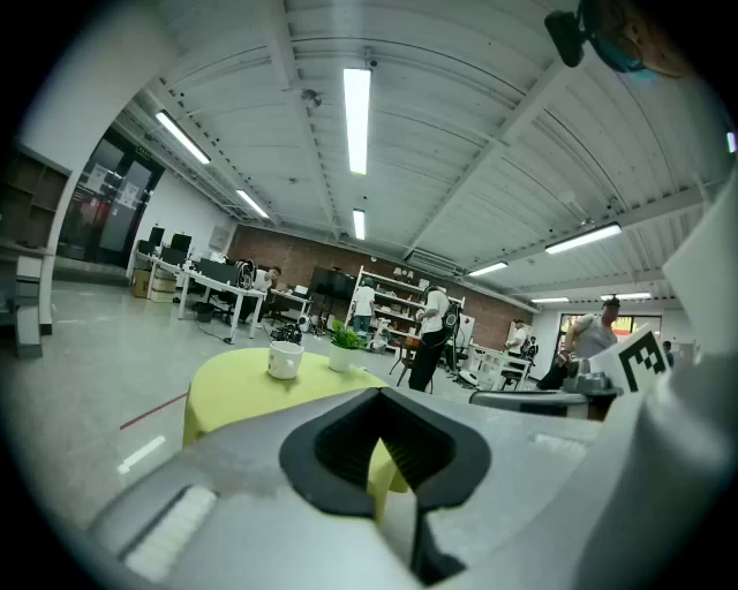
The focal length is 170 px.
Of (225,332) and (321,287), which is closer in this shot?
(225,332)

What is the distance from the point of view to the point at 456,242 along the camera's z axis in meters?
3.594

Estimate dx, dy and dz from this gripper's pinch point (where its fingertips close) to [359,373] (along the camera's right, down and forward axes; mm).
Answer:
(-60, 259, 564)

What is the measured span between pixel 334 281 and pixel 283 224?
97.40 inches

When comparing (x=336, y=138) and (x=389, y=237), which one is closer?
(x=336, y=138)

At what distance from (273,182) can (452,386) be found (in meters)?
5.325

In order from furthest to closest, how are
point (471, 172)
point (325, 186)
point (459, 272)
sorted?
point (459, 272), point (325, 186), point (471, 172)

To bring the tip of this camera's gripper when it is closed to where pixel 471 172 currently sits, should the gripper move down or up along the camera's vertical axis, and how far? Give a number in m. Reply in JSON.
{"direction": "up", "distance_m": 1.512}

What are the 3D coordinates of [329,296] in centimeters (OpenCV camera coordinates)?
(-115.1, -2.1, 459.3)

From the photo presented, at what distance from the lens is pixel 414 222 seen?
335.7cm

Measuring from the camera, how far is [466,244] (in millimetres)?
3529

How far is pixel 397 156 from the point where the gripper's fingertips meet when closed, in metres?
2.556

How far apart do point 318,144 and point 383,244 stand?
310.0 cm

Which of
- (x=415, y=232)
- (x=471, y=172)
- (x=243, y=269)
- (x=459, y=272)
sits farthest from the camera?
(x=459, y=272)

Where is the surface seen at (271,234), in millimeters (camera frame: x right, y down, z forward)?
(-3088, -1943, 4749)

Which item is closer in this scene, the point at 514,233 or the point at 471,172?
the point at 471,172

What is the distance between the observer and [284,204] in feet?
12.467

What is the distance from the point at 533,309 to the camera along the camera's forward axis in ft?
14.822

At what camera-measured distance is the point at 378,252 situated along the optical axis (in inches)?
192.01

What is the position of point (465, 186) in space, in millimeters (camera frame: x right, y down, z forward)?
(1173, -1408, 1821)

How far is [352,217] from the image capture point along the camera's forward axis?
3.781 meters

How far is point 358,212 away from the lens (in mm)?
2819

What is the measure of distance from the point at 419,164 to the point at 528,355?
467.0 cm

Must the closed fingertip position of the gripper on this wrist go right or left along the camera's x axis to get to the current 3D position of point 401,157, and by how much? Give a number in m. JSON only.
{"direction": "right", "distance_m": 0.369}

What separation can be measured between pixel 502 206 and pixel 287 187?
3895mm

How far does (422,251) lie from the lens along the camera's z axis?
4368mm

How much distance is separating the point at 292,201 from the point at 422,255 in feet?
11.469
